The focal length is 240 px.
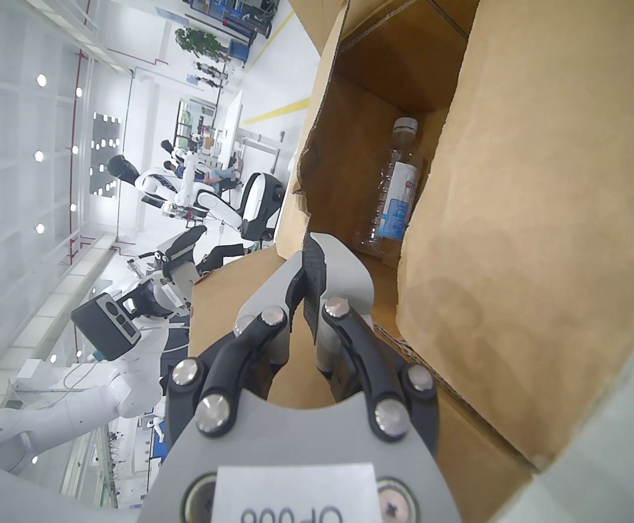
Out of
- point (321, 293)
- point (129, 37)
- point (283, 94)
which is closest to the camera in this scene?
point (321, 293)

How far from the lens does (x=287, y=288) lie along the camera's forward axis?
101 mm

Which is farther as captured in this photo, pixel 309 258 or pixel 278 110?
pixel 278 110

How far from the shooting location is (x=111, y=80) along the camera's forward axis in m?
5.398

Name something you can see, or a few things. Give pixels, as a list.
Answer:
- clear plastic bottle (396, 198)

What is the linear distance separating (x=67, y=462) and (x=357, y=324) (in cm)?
772.5

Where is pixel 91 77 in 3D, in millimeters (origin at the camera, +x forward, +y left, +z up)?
(5254, 5291, 4275)

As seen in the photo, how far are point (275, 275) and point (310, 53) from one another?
3147mm

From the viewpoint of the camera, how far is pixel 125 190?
19.458ft

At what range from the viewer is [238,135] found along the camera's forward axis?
1990 mm

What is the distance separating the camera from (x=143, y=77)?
547.9 cm

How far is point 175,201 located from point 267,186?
2.583 feet

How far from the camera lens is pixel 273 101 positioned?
324.2 cm

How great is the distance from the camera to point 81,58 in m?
5.107

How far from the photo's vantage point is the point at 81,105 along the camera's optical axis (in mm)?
5329

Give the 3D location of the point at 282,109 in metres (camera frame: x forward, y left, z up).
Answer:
(2.908, 0.335, 1.780)

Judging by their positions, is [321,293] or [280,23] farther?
[280,23]

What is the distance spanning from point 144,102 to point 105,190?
2.502m
